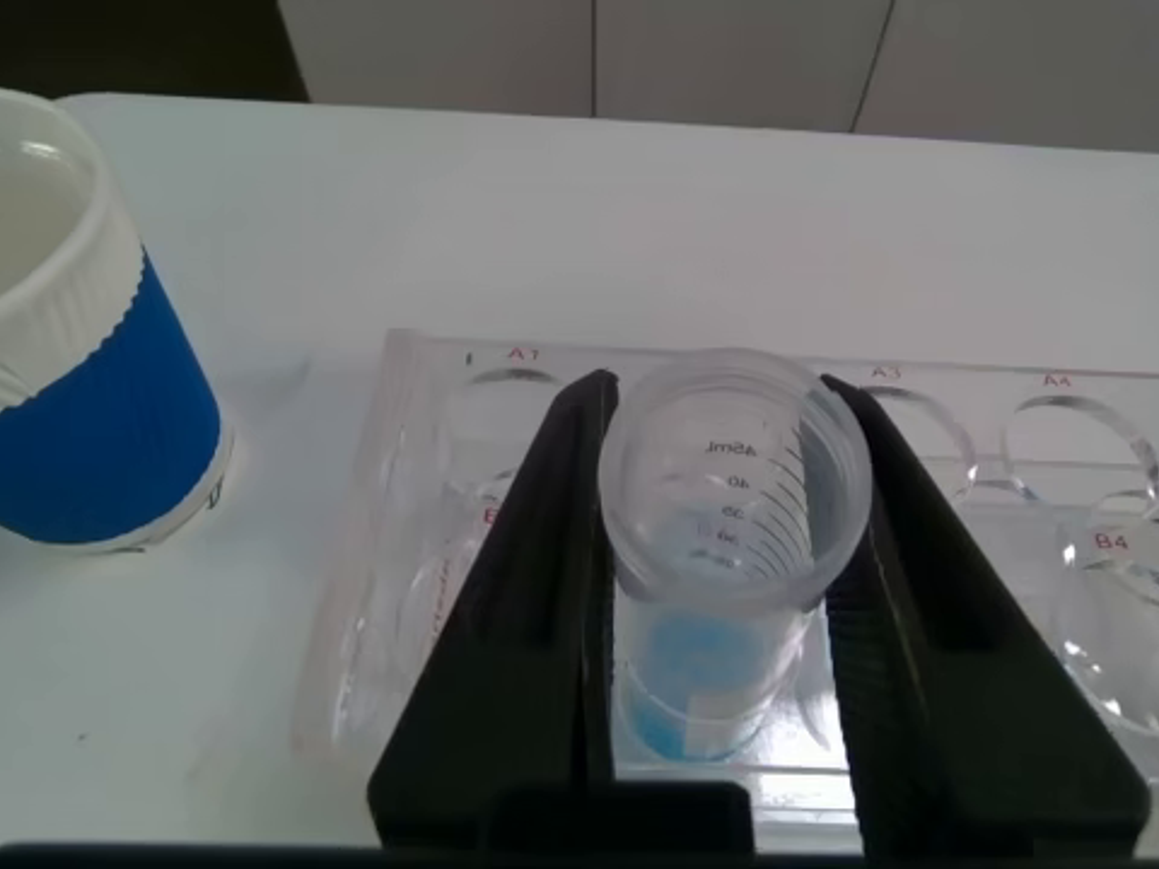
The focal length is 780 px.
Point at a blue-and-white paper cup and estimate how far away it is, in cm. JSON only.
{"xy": [49, 418], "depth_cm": 15.6}
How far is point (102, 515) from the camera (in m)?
0.189
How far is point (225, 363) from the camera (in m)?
0.241
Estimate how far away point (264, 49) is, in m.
1.600
